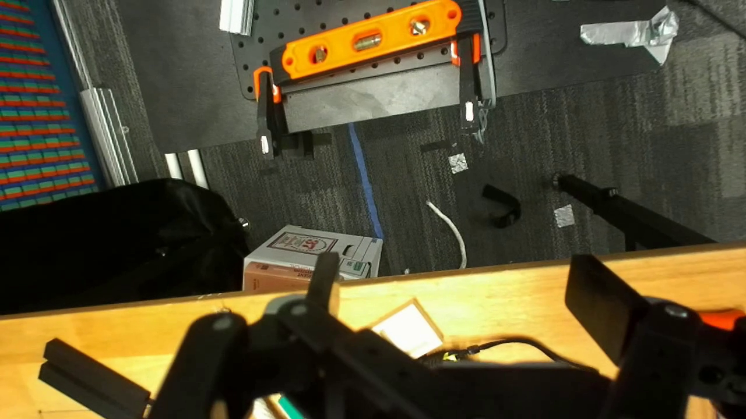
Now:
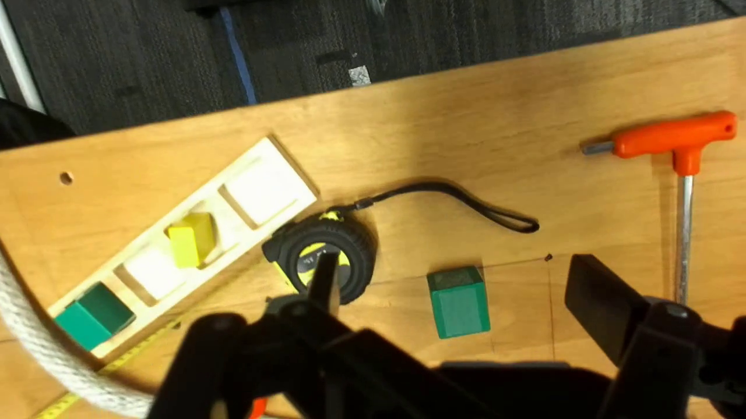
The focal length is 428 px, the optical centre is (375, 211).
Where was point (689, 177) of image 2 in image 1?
hidden
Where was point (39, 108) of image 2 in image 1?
[204, 184]
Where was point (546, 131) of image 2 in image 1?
hidden
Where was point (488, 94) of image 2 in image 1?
[562, 285]
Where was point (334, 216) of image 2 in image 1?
[454, 358]
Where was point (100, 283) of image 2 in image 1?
hidden
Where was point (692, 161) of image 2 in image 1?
hidden
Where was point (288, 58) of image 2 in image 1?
[397, 147]
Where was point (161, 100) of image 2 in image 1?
[293, 179]
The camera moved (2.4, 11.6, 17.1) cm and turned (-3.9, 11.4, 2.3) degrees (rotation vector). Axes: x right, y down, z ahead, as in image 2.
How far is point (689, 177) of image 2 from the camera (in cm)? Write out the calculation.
Same point in image 1: hidden, so can't triangulate
Estimated depth ≈ 28.6 cm
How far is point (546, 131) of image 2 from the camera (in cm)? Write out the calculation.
Same point in image 1: hidden, so can't triangulate
Estimated depth ≈ 29.4 cm
